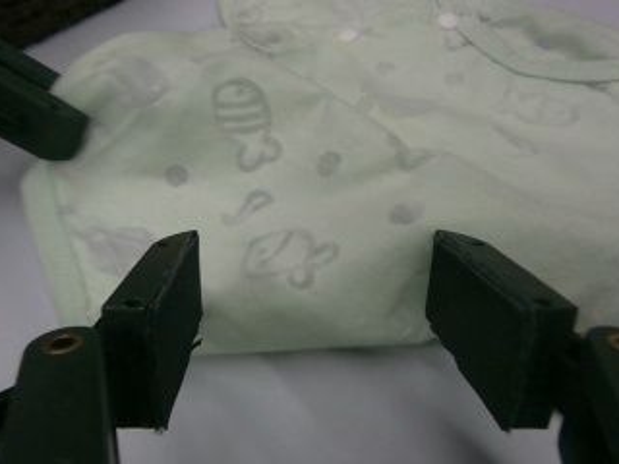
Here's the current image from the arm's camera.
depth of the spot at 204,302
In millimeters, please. 94
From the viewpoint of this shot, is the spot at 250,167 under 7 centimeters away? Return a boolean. False
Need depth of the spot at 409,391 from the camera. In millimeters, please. 107
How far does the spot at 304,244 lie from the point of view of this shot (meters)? 0.097
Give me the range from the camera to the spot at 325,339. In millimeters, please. 109
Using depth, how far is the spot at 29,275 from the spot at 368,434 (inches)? 4.8
